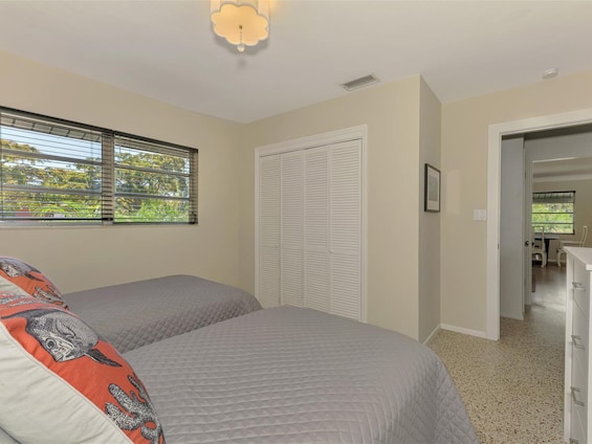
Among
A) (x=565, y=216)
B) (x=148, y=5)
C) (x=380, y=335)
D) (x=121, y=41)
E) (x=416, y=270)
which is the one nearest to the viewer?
(x=380, y=335)

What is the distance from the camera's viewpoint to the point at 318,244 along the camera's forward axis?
3348mm

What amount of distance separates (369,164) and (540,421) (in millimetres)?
2245

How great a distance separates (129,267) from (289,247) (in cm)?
170

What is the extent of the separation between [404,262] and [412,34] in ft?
5.92

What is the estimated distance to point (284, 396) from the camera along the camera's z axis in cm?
100

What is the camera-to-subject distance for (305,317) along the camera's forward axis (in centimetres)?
172

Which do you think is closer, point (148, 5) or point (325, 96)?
point (148, 5)

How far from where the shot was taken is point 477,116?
10.1ft

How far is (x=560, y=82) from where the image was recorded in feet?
8.71

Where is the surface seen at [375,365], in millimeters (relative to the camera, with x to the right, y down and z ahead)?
(307, 553, 1153)

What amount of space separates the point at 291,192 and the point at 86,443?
3076 millimetres

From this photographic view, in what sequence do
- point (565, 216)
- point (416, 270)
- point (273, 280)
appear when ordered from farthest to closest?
point (565, 216) → point (273, 280) → point (416, 270)

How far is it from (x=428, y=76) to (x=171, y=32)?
2.13m

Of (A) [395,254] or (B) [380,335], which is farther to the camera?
(A) [395,254]

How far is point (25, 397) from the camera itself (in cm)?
60

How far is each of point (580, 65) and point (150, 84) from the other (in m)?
3.77

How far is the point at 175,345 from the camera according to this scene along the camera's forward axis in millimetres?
1364

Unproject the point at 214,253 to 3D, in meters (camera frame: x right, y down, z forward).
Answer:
(-1.04, 0.41, 3.89)

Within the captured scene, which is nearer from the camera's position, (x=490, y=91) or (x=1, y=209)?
(x=1, y=209)

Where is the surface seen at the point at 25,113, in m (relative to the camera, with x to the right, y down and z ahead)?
(-2.17, -0.87, 2.46)

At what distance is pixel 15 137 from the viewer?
2.43 meters

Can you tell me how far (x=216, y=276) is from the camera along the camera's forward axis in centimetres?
391
